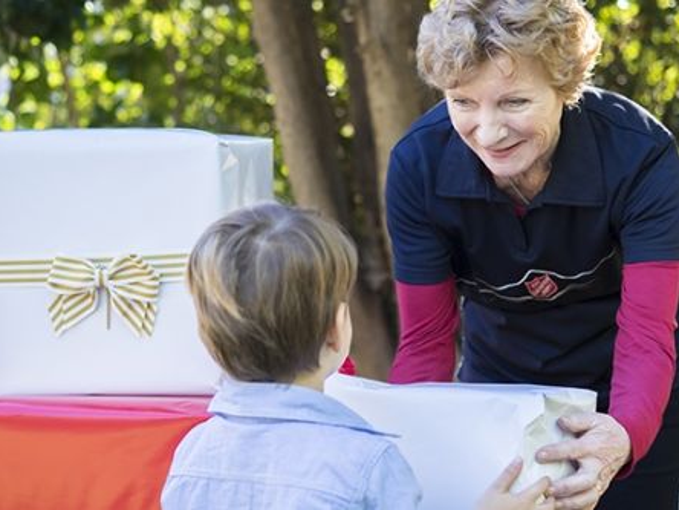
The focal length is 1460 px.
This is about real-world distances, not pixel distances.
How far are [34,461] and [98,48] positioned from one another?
8.85 ft

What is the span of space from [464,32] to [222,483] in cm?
72

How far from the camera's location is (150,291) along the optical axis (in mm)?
2229

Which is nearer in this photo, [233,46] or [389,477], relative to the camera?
[389,477]

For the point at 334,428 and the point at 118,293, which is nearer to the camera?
the point at 334,428

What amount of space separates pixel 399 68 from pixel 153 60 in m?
1.30

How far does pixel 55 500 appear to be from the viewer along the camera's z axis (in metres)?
2.24

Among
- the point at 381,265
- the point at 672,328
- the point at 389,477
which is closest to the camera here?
the point at 389,477

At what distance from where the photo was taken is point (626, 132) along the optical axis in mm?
2257

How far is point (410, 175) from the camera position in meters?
2.33

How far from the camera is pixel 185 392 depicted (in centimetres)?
224

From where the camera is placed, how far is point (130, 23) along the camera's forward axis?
4.75 metres

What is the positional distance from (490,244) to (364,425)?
596mm

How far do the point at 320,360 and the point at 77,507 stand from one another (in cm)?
59

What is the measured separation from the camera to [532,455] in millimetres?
1919

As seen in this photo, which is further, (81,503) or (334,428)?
(81,503)

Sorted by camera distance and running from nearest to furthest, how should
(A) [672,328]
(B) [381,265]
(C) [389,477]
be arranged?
(C) [389,477] → (A) [672,328] → (B) [381,265]

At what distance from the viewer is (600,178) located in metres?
2.22

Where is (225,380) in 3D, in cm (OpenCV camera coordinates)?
(-14, 16, 186)

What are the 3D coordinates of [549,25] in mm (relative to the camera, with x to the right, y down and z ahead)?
(301, -329, 2083)

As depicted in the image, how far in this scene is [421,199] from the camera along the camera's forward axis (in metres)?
2.32

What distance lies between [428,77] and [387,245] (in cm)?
216

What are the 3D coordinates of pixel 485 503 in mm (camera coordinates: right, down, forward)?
(187, 318, 1865)
